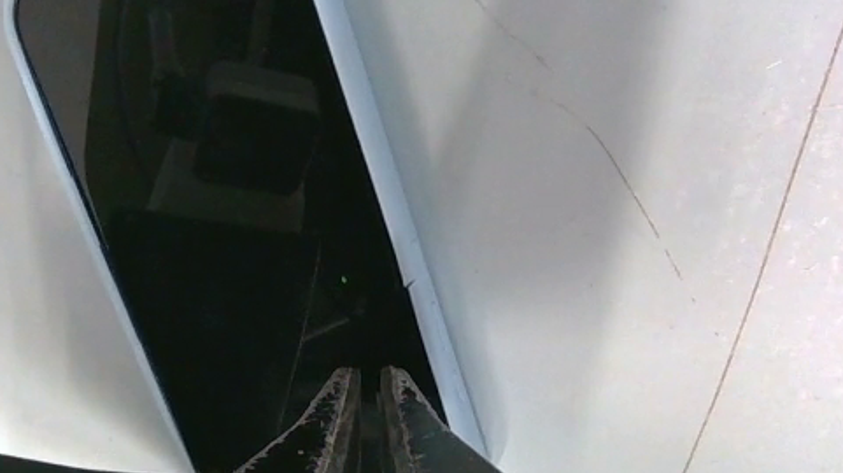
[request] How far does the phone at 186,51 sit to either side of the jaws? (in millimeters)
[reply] left 39
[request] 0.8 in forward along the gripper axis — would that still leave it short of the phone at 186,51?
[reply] Yes.
